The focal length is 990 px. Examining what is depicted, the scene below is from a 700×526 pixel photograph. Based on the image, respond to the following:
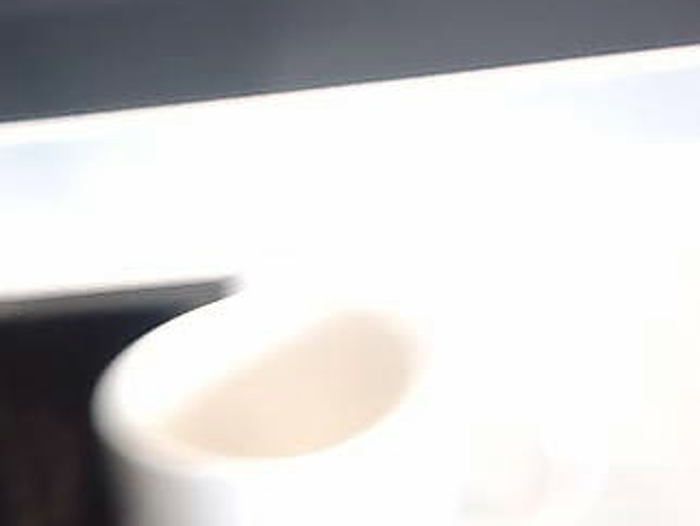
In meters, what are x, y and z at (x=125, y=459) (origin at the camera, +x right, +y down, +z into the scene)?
(-0.055, 0.048, 0.237)

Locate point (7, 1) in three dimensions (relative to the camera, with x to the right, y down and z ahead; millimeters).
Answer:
(-195, -150, 557)

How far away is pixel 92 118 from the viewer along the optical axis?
1.912 feet

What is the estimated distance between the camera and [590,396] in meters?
0.386

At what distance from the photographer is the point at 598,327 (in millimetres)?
428

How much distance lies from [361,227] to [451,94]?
0.100m

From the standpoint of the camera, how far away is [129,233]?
56.0 cm

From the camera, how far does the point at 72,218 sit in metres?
0.587

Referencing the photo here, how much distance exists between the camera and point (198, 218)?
1.867 ft

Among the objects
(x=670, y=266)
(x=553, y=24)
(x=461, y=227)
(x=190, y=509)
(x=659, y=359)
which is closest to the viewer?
(x=190, y=509)

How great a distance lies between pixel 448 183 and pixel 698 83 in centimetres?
14.6

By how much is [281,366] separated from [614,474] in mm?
130

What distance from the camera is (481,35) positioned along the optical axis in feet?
1.928

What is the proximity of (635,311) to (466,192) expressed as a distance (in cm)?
15.3

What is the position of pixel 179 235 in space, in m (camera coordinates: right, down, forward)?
(-0.096, -0.016, 0.550)

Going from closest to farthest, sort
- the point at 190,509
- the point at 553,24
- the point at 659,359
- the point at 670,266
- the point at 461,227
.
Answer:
the point at 190,509 → the point at 659,359 → the point at 670,266 → the point at 461,227 → the point at 553,24

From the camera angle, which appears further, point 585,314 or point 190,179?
point 190,179

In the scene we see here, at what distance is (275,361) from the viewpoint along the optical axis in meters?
0.289

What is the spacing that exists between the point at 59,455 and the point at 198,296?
0.380 ft

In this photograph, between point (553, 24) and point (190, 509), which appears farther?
point (553, 24)

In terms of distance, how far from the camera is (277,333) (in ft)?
0.940

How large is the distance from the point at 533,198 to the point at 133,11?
9.78 inches

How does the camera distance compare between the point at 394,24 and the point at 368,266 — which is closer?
the point at 368,266
